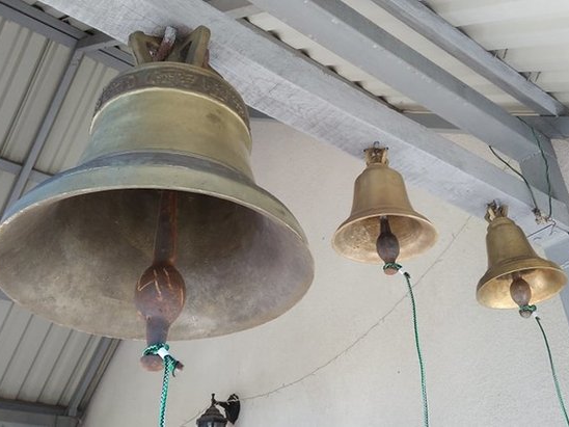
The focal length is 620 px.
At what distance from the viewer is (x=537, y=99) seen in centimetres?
209

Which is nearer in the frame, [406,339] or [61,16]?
[406,339]

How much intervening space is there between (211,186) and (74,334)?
16.7 feet

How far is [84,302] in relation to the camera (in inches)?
44.8

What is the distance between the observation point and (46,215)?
1144 mm

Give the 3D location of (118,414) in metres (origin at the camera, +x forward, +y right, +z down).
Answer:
(5.11, -1.36, 1.64)

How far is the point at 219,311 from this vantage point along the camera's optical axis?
120 centimetres

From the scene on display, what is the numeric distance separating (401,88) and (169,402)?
332 centimetres

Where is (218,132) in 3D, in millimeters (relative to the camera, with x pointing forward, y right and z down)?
(1053, -111, -137)

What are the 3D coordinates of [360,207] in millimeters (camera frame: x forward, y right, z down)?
(1507, 186, -15)

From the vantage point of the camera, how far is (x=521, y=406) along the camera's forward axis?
2.06 m

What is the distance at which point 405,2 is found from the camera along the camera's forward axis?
1800 millimetres

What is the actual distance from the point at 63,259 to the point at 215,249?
0.95ft

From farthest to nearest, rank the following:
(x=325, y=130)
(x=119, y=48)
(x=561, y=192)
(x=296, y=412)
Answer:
(x=119, y=48), (x=296, y=412), (x=561, y=192), (x=325, y=130)

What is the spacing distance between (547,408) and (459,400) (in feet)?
1.20

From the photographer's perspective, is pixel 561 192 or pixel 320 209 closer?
pixel 561 192

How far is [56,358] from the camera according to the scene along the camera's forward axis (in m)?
5.61

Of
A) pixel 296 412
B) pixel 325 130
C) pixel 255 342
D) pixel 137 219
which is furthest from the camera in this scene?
pixel 255 342

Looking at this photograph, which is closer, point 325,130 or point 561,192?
point 325,130

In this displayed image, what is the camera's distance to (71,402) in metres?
5.85

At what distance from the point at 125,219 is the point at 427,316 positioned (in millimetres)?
1628

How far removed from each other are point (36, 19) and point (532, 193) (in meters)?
3.49

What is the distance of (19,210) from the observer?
0.86 meters
